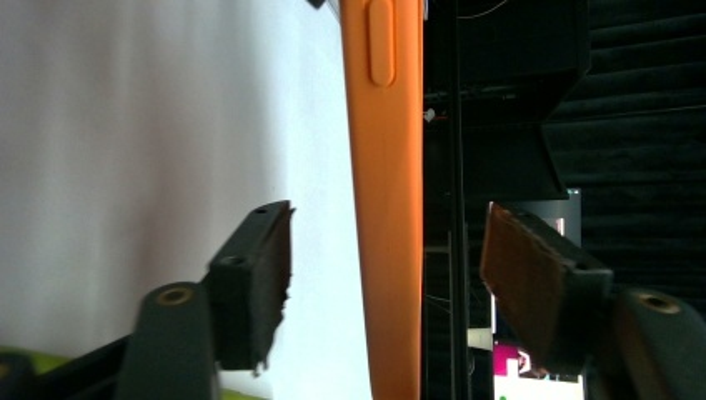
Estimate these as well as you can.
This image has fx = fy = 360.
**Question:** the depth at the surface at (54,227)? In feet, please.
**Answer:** Roughly 0.3 feet.

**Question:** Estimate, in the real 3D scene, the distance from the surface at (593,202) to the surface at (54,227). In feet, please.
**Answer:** Roughly 10.3 feet.

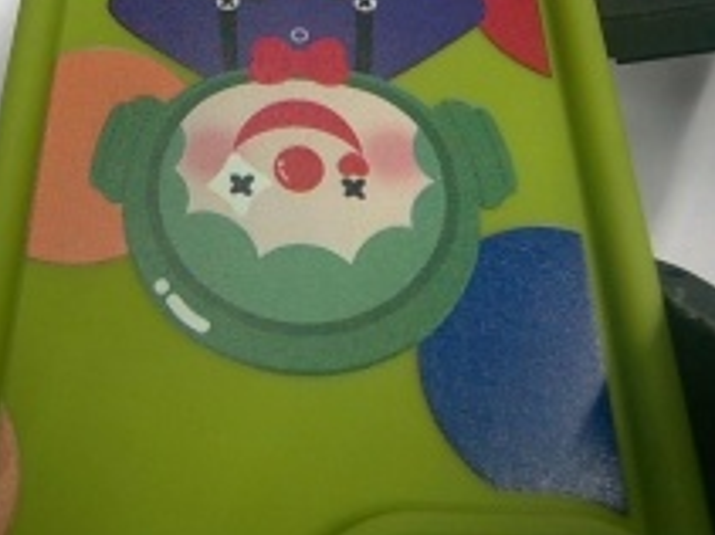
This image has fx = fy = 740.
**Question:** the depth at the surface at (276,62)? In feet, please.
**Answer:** Roughly 0.3 feet.

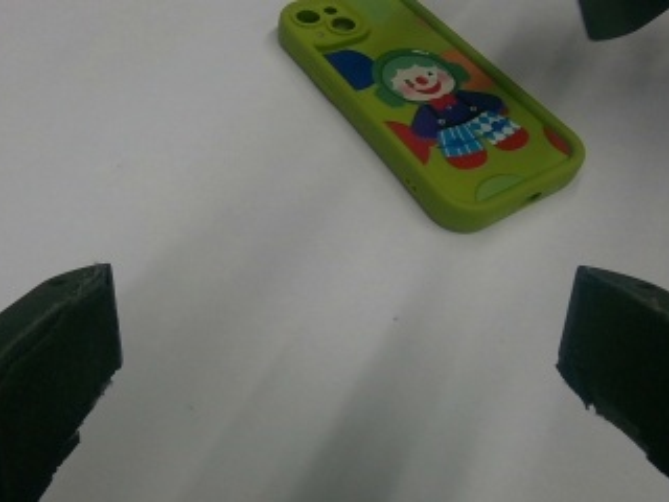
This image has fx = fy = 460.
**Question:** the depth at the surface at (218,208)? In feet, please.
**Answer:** Roughly 0.6 feet.

